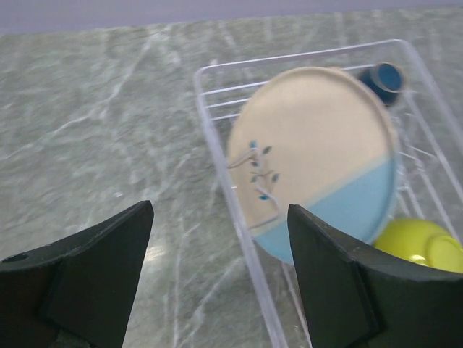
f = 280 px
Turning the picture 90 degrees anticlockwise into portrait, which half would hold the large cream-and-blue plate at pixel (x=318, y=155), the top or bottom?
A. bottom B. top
B
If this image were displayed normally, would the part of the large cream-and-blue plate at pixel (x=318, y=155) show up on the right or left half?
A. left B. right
B
